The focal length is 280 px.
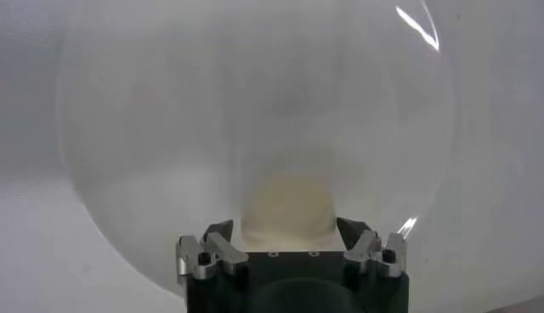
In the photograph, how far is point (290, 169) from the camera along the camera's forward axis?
0.24 meters

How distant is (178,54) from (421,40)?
0.670ft

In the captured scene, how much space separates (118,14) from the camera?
7.42 inches

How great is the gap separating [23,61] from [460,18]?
0.37m

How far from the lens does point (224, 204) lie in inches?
9.12

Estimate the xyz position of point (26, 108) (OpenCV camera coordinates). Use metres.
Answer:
(-0.176, -0.038, 0.197)

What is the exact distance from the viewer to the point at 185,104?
0.22 metres

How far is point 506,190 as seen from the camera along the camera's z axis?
316 mm

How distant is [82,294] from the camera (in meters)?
0.22

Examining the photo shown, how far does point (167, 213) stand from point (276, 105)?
0.12 metres

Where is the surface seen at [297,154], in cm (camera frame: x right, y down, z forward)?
(2.1, -0.6, 24.6)

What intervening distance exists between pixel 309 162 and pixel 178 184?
0.11 metres

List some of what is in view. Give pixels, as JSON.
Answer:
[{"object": "bun", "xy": [288, 203]}]

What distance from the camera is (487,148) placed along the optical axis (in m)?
0.30

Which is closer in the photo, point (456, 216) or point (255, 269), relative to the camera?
point (255, 269)

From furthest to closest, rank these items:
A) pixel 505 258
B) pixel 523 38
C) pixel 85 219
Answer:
pixel 505 258
pixel 523 38
pixel 85 219

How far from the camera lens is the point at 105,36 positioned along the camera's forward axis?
0.616 ft

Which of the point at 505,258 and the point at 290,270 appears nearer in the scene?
the point at 290,270
